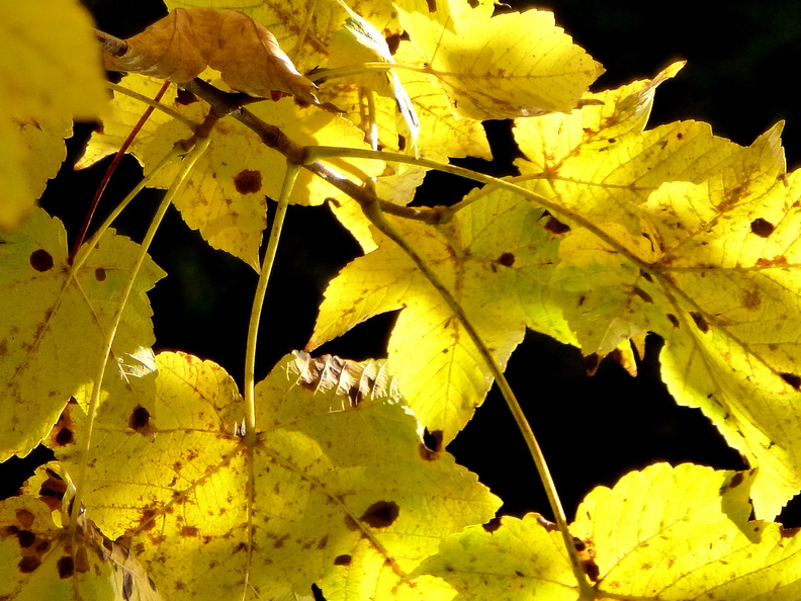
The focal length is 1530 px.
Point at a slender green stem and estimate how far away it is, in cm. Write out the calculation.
Location: (503, 389)
Endpoints: (369, 204), (593, 595)
Apparent span = √((593 − 369)² + (595 − 204)²) = 451 px
Actual span ≈ 10.8 cm
Depth = focal length × actual span ÷ apparent span = 1530 × 10.8 ÷ 451 = 36.6 cm
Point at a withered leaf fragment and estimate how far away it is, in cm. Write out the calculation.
Location: (215, 52)
Endpoints: (105, 52), (314, 84)
Apparent span = √((314 − 105)² + (84 − 52)²) = 211 px
Actual span ≈ 4.3 cm
Depth = focal length × actual span ÷ apparent span = 1530 × 4.3 ÷ 211 = 31.2 cm
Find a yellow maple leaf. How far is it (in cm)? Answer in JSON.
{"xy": [754, 294], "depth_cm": 37.2}
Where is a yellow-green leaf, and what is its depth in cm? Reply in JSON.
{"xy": [264, 537], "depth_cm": 38.6}
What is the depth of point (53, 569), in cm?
39.1
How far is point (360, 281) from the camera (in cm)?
38.6
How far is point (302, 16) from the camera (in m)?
0.388
